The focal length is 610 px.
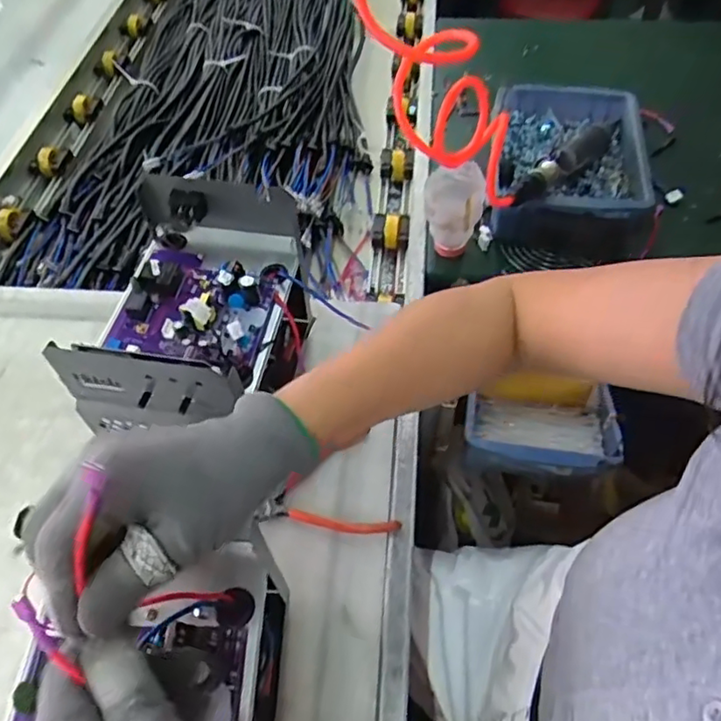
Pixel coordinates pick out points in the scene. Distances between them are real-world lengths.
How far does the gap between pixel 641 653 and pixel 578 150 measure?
61.7 cm

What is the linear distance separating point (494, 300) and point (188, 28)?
43.70 inches

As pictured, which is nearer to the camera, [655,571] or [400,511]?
[655,571]

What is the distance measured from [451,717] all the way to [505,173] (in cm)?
62.0

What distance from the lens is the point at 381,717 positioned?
0.48 metres

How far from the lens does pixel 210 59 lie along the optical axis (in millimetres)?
1103

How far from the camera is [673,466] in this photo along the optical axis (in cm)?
114.0

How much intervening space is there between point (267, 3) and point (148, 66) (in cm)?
28.8

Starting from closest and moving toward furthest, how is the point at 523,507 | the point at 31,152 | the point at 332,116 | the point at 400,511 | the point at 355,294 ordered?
the point at 400,511 → the point at 355,294 → the point at 31,152 → the point at 332,116 → the point at 523,507

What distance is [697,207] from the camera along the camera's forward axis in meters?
0.78

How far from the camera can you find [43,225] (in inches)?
33.75

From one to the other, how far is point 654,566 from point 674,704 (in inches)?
2.18

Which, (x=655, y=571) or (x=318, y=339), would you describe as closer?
(x=655, y=571)

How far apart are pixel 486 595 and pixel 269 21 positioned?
1.14 meters

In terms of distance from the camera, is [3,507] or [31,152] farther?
[31,152]

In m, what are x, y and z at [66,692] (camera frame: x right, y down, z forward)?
(-0.125, 0.141, 0.258)

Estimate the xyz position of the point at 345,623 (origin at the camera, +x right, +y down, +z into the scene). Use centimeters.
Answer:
(-1.3, 22.6, 52.0)

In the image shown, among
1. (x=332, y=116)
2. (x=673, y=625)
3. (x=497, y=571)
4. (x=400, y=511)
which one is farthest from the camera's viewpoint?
(x=332, y=116)

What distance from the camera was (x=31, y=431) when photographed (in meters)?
0.64

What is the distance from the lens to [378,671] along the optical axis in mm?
502

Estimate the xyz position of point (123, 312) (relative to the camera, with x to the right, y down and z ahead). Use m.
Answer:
(-0.202, -0.041, 0.517)

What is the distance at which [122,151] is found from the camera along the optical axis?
965mm

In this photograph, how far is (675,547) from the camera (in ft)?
0.89
